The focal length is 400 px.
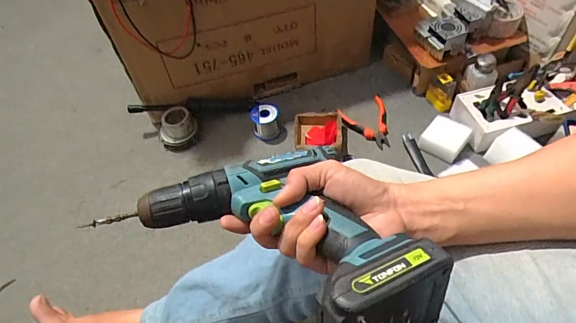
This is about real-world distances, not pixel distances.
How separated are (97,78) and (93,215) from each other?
0.47 m

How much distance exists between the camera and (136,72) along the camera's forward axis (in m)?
0.89

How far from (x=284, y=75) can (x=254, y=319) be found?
670mm

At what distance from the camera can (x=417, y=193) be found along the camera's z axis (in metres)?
0.35

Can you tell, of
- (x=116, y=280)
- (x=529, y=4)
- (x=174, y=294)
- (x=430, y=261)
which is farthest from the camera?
(x=529, y=4)

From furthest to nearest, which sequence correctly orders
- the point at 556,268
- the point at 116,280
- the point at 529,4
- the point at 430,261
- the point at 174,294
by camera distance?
the point at 529,4 > the point at 116,280 > the point at 174,294 > the point at 556,268 > the point at 430,261

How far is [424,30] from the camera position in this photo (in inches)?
35.70

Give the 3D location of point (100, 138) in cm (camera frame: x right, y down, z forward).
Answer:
(-47.2, -5.8, 99.3)

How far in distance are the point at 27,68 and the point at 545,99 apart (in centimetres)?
146.8

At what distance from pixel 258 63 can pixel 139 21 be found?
0.28m

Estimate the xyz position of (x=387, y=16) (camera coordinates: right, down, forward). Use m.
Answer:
(0.259, -0.378, 1.026)

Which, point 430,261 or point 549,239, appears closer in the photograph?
point 430,261

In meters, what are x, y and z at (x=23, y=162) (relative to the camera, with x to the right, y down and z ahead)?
(-0.663, 0.003, 0.989)

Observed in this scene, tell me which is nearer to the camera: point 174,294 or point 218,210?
point 218,210

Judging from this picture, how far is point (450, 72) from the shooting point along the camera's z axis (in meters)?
0.95

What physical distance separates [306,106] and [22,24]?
3.690ft

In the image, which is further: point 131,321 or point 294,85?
point 294,85

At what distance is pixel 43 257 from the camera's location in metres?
0.80

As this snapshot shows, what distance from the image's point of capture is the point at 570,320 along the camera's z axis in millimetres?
311

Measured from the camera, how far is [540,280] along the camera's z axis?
1.069ft

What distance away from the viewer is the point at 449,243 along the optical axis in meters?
0.35

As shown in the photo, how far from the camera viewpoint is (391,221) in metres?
0.34

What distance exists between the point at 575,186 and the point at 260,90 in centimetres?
78.9
